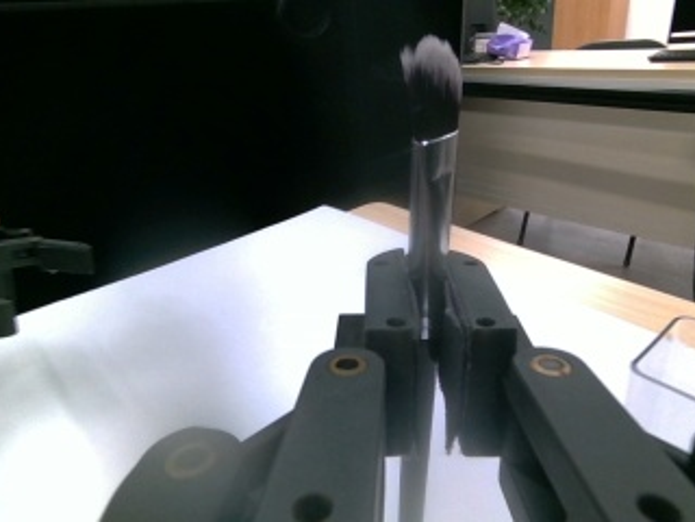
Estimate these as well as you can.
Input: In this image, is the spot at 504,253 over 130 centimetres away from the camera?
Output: no
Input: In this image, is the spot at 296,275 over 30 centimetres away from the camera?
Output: yes
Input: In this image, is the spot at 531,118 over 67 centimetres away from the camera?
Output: yes
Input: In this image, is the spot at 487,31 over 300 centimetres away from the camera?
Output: no
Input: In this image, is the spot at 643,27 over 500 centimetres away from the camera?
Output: no
